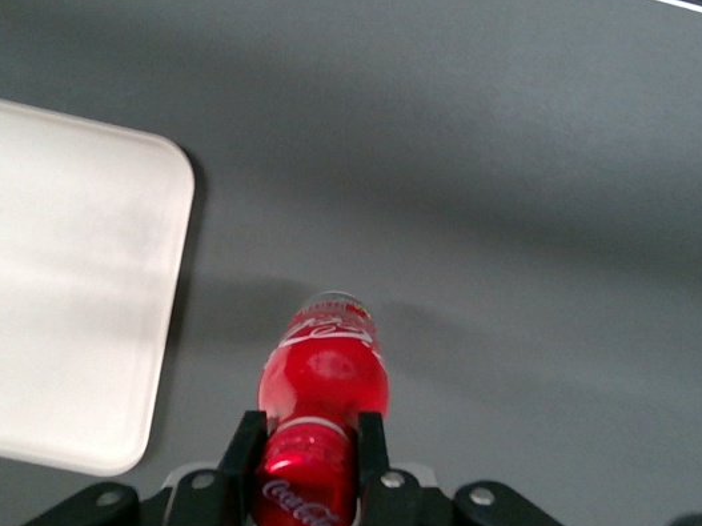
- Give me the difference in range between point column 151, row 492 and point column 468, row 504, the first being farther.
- 31.1 cm
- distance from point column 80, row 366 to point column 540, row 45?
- 43.2 cm
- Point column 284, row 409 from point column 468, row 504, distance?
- 6.8 cm
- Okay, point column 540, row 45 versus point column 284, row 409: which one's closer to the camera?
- Point column 284, row 409
